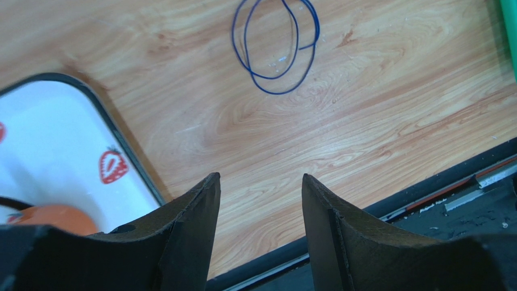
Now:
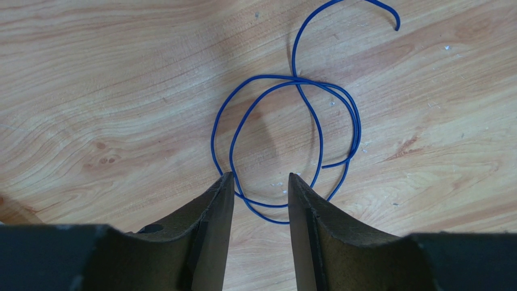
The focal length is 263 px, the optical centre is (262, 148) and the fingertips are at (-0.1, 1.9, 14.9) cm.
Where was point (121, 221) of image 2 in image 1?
[167, 97]
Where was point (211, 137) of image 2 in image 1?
[231, 30]
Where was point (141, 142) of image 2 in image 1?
[187, 33]
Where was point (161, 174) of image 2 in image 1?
[199, 57]
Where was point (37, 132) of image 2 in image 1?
[122, 27]
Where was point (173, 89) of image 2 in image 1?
out of view
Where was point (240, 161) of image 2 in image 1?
[249, 47]
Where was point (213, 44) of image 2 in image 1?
out of view
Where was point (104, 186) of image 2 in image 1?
[159, 68]
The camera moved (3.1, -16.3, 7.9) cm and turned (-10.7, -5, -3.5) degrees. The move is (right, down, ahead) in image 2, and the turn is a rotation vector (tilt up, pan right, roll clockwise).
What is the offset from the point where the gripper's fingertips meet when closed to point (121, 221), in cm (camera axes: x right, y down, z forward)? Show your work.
In image 1: (167, 97)
Lens distortion: small
With the camera's turn undone = (167, 97) rotated by (10.7, 5, 3.5) degrees = (193, 40)
Disparity in y = 40 - 221 = -181 px
Pixels from centre = 40 - 148 = -108 px
Depth = (focal length * move down - pixels from centre * move ahead) / disparity = (263 * (-16.3) - (-108) * 7.9) / (-181) = (-4286.9 - (-853.2)) / (-181) = -3433.7 / (-181) = 19.0 cm
Right of the camera = (x - centre x) * depth / focal length = (121 - 262) * 19.0 / 263 = -10.2 cm
Down from the camera = (y - centre y) * depth / focal length = (221 - 148) * 19.0 / 263 = 5.3 cm
From the fingertips = (right, down, depth) - fingertips = (-10.2, 5.3, 19.0) - (-0.1, 1.9, 14.9) = (-10.1, 3.4, 4.1) cm
Would the fingertips close on that exact spot? no
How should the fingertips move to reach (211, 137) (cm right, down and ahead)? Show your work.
In image 1: (231, 30)
Lens distortion: small
With the camera's turn undone = (231, 30) rotated by (10.7, 5, 3.5) degrees = (262, -36)
Disparity in y = -36 - 137 = -173 px
Pixels from centre = -36 - 148 = -184 px
Depth = (focal length * move down - pixels from centre * move ahead) / disparity = (263 * (-16.3) - (-184) * 7.9) / (-173) = (-4286.9 - (-1453.6)) / (-173) = -2833.3 / (-173) = 16.4 cm
Right of the camera = (x - centre x) * depth / focal length = (211 - 262) * 16.4 / 263 = -3.2 cm
Down from the camera = (y - centre y) * depth / focal length = (137 - 148) * 16.4 / 263 = -0.7 cm
From the fingertips = (right, down, depth) - fingertips = (-3.2, -0.7, 16.4) - (-0.1, 1.9, 14.9) = (-3.1, -2.6, 1.5) cm
Would the fingertips close on that exact spot? no
